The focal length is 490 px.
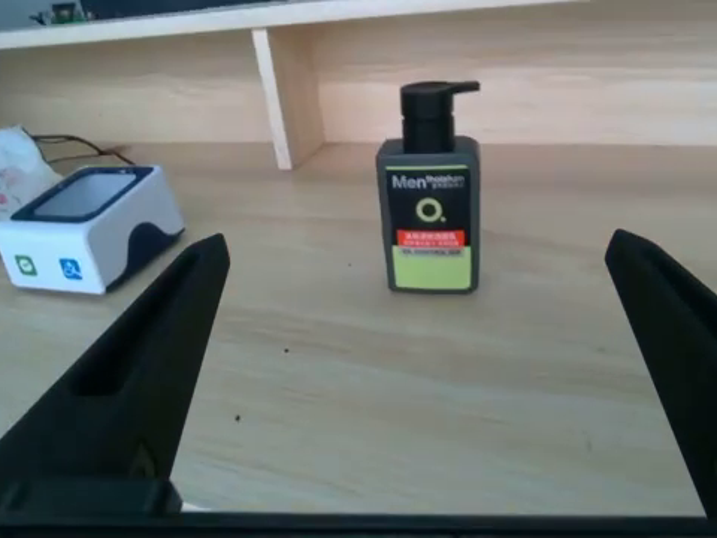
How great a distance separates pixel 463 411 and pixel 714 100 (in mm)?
457

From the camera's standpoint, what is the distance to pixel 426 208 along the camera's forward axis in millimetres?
319

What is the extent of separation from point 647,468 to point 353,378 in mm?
170

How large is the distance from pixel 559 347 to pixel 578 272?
8.4 centimetres

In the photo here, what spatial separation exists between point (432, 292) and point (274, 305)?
128 millimetres

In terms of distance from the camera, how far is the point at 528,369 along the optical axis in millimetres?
300

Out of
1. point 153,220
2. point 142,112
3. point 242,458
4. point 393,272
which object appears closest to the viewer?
point 242,458

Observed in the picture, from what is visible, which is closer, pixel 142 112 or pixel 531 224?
pixel 531 224

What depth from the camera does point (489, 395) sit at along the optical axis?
287 mm

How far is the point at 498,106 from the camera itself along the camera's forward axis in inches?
22.72

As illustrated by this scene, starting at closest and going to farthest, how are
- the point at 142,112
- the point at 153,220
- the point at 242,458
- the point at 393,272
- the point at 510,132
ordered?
the point at 242,458, the point at 393,272, the point at 153,220, the point at 510,132, the point at 142,112

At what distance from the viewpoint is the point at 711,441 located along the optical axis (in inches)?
3.12

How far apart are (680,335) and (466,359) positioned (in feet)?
0.759

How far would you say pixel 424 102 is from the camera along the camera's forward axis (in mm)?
288

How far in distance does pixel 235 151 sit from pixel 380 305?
42.8 centimetres

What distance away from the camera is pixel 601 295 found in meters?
0.344

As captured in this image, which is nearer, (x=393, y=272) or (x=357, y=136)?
(x=393, y=272)

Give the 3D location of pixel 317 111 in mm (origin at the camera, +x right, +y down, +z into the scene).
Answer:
(-55, -214, 664)

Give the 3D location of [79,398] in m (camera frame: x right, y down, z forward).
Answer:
(-0.042, 0.020, 0.076)

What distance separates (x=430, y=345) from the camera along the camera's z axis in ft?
1.084

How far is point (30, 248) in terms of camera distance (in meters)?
0.398

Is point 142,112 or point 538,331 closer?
point 538,331

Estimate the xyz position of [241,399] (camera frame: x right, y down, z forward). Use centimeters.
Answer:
(-7.3, 8.2, 31.0)
